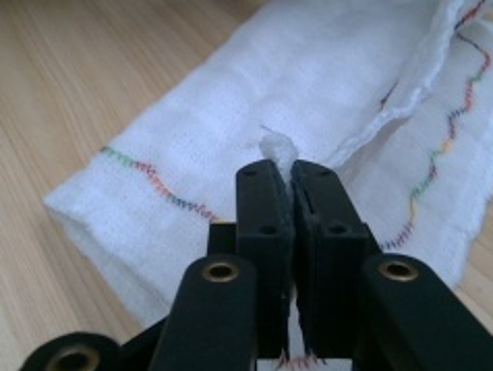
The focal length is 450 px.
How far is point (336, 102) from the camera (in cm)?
22.0
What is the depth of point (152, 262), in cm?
16.8
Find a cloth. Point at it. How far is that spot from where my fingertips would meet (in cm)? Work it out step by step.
Where the fingertips would meet: at (281, 191), depth ≈ 11.2 cm
Cloth: at (367, 69), depth ≈ 23.5 cm
Ahead = object depth - fingertip depth = 23.5 - 11.2 = 12.3 cm
Right of the fingertips ≈ 5.5 cm
Down from the fingertips ≈ -5.7 cm
Total distance = sqrt(ahead^2 + right^2 + down^2) = sqrt(12.3^2 + 5.5^2 + (-5.7)^2) = 14.6 cm
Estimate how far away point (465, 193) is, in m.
0.208
